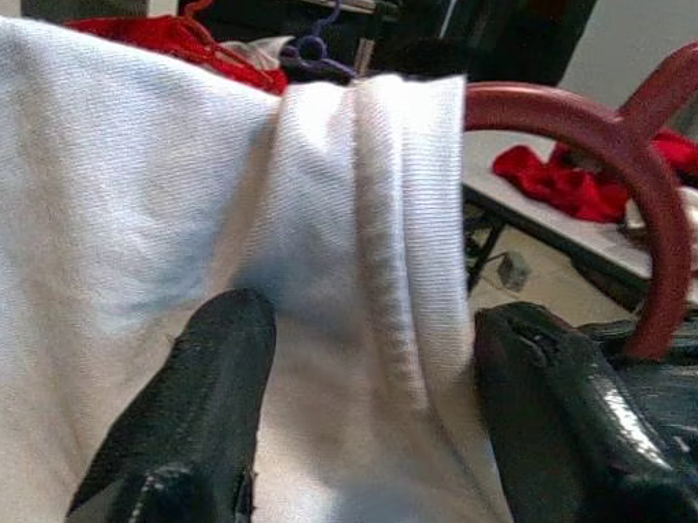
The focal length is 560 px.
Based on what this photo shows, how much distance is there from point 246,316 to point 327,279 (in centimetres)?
1.8

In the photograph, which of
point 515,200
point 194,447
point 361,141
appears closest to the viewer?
point 194,447

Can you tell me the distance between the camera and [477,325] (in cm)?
9.5

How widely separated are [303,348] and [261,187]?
0.03 metres

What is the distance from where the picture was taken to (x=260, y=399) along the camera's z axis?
8.8 cm

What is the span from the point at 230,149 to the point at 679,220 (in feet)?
0.27

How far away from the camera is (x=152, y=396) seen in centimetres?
6.7

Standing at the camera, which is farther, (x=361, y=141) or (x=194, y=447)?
(x=361, y=141)

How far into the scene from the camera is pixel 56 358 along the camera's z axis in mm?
110

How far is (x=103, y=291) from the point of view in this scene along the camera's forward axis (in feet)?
0.34

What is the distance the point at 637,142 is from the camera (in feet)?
0.33

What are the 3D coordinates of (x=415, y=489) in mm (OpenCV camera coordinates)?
(13, 45, 109)

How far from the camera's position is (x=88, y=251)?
0.335ft

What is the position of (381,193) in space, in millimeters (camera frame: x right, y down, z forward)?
(5, -11, 88)

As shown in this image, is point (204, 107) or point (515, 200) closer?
point (204, 107)

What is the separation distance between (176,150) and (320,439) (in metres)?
0.06

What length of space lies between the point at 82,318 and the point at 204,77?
5.1cm

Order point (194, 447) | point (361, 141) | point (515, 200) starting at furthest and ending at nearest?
1. point (515, 200)
2. point (361, 141)
3. point (194, 447)

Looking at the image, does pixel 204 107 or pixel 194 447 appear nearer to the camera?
pixel 194 447

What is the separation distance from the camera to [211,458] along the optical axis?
0.06 m

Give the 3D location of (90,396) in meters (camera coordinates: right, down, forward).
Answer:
(-0.052, 0.027, 0.108)

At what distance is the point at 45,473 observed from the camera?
0.382 ft

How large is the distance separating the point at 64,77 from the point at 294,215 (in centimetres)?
4.6
